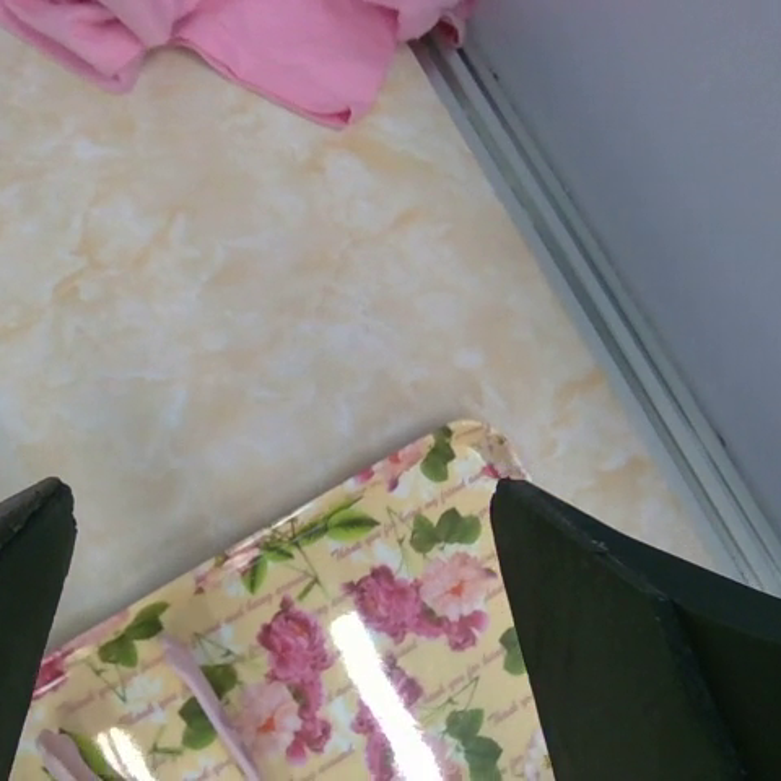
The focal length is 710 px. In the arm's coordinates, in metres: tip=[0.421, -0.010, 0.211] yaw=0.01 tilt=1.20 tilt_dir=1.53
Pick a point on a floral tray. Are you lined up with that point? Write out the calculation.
Floral tray: at (342, 622)
Spot straight below the gripper: (245, 569)
Error right in the image ≈ 0.045 m
Error up in the image ≈ -0.022 m
Image right, in the arm's axes = (cos(yaw), sin(yaw)) = (cos(0.01), sin(0.01)) = (1.000, 0.010)
Image up, in the arm's axes = (-sin(yaw), cos(yaw)) = (-0.010, 1.000)
Move = error right * image right + error up * image up = 0.045 * (1.000, 0.010) + (-0.022) * (-0.010, 1.000) = (0.045, -0.022) m
New position = tip + move = (0.421, -0.010) + (0.045, -0.022) = (0.466, -0.032) m
Distance to move = sqrt(0.045^2 + (-0.022)^2) = 0.050 m
Lined up (within 0.02 m)? 0.050 >= 0.02, so no
